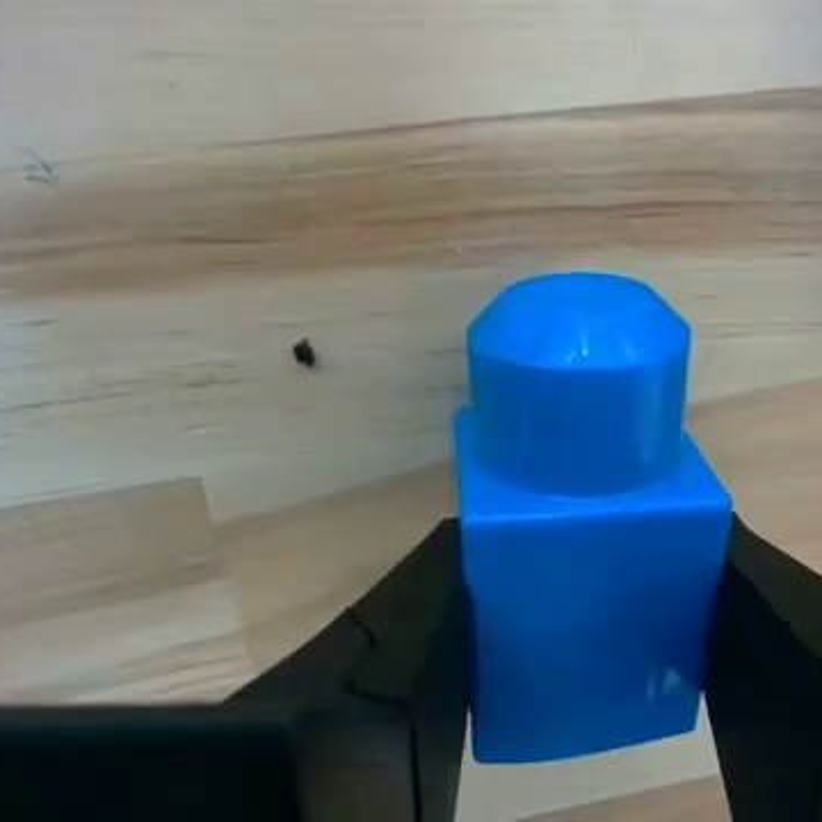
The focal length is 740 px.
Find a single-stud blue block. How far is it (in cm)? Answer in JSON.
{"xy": [597, 503], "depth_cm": 7.8}
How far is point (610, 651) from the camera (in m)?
0.086
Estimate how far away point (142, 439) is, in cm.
10.0
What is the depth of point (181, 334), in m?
0.095
